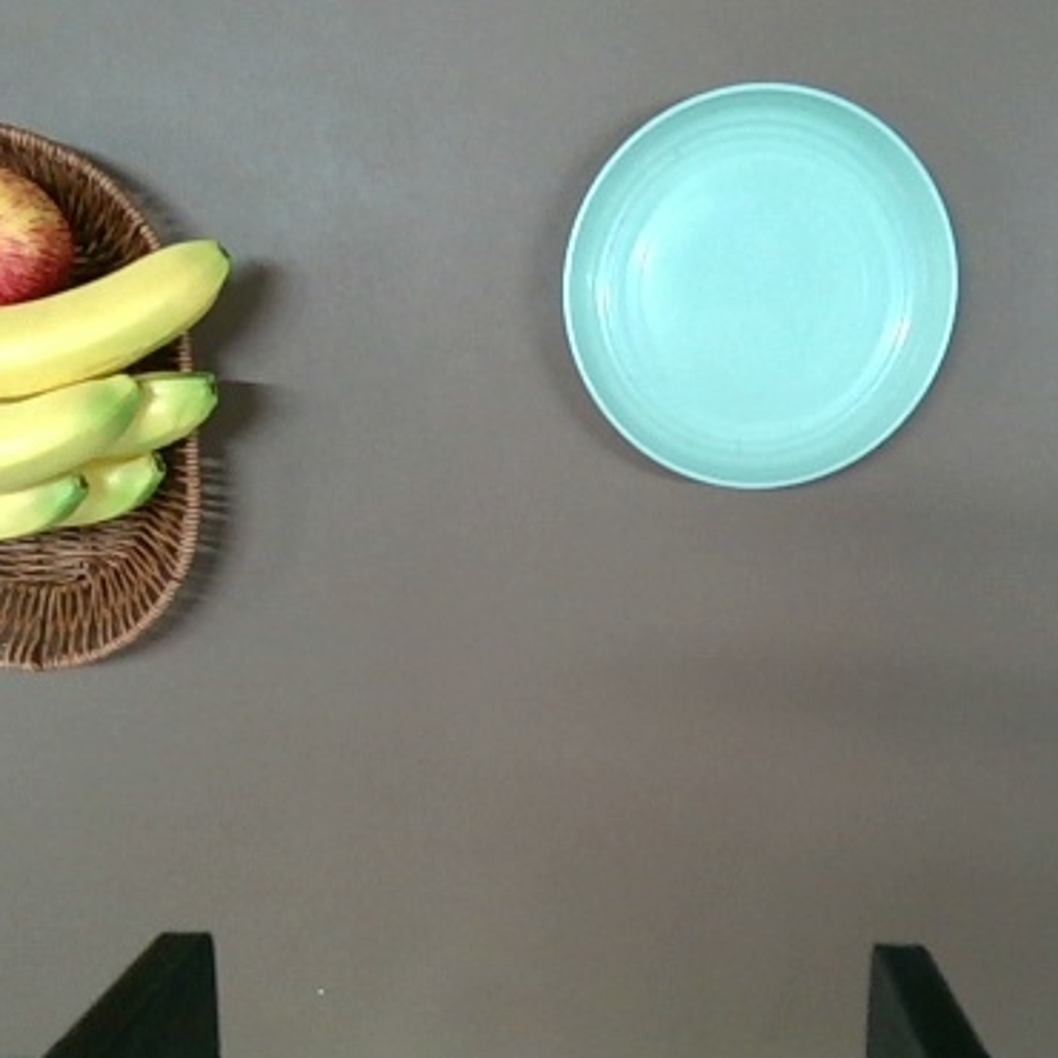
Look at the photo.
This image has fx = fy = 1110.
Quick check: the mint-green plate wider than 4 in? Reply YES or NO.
YES
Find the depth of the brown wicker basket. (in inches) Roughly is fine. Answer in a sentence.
Measured from the camera, the brown wicker basket is 24 in away.
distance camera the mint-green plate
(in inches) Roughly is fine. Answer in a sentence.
Seen from the camera, the mint-green plate lies at a depth of 23 in.
